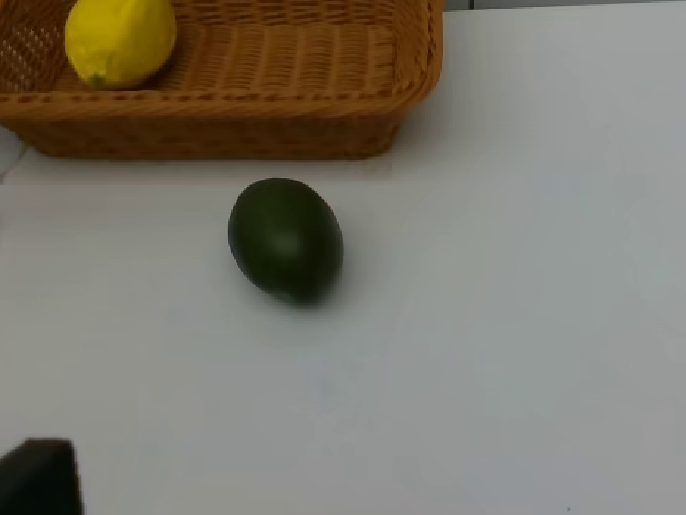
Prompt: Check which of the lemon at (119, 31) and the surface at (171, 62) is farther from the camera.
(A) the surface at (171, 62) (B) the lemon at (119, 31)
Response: (A) the surface at (171, 62)

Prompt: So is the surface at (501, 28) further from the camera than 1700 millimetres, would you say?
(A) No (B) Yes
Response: (A) No

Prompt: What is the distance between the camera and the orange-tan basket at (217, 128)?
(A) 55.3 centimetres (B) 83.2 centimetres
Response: (A) 55.3 centimetres

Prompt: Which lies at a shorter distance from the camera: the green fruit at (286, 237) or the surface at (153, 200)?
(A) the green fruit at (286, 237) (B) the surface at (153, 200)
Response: (A) the green fruit at (286, 237)

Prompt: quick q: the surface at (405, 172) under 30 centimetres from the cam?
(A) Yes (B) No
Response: (B) No

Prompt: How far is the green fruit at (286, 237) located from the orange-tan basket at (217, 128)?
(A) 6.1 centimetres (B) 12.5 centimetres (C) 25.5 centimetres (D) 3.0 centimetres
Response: (B) 12.5 centimetres

